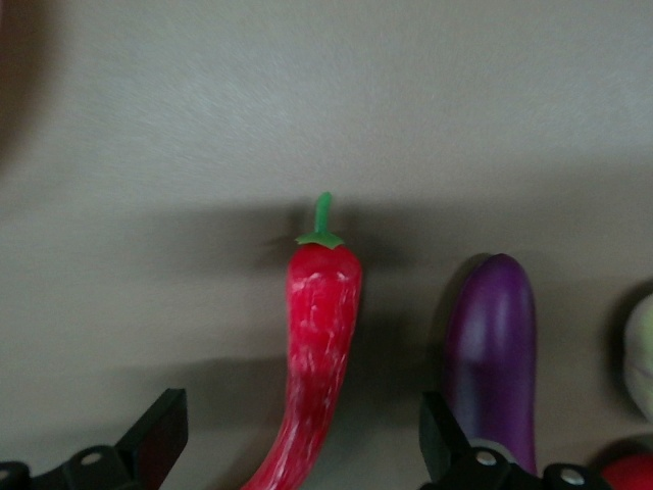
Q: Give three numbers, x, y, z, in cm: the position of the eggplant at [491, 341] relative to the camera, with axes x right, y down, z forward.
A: (6.8, 3.9, 16.6)
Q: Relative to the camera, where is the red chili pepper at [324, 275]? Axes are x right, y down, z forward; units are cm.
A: (-0.2, 1.0, 15.5)
